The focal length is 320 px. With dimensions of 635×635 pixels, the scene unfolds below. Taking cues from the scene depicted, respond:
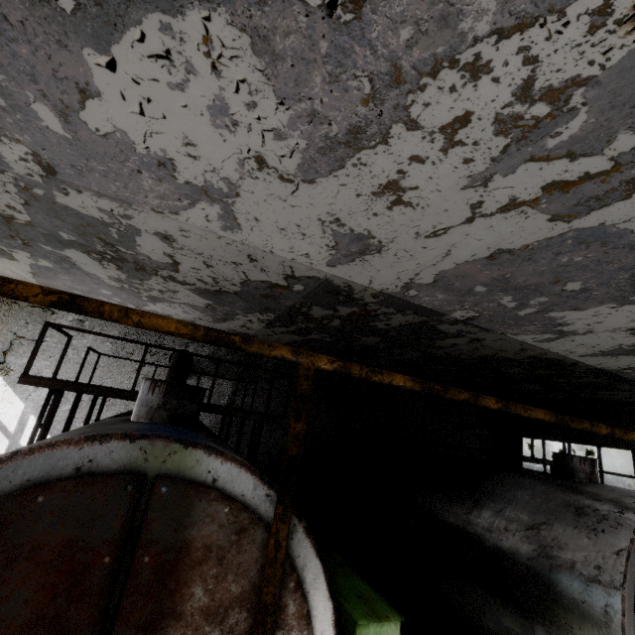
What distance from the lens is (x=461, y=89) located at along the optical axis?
8.98ft

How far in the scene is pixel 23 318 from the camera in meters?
11.4

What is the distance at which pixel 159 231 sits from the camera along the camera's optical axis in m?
5.99

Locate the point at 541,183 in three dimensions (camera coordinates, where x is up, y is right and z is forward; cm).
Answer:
(150, 249, 354)

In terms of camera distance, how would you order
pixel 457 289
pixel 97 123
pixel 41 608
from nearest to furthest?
pixel 41 608 → pixel 97 123 → pixel 457 289

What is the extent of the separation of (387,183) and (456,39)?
1.58m

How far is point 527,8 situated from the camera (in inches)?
85.4

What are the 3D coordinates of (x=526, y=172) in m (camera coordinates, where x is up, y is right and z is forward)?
(1.57, 2.26, 3.43)

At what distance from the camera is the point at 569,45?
2324 mm

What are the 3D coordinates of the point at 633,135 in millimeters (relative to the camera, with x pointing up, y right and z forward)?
(1648, 2860, 2873)

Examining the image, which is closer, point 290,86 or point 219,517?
point 219,517

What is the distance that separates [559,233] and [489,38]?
2910 millimetres

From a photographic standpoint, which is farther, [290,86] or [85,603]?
[290,86]

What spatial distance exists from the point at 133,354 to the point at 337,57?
12963 mm

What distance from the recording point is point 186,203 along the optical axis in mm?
4992

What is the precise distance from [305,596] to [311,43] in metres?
4.48

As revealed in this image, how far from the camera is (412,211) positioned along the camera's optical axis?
4.33 meters

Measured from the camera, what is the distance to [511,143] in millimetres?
3137

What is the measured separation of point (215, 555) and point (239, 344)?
158 cm

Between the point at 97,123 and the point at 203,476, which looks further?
the point at 97,123

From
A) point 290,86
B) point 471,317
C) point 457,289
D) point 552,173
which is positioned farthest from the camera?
point 471,317

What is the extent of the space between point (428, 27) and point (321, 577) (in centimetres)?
443

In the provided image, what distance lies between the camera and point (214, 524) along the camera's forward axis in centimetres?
241
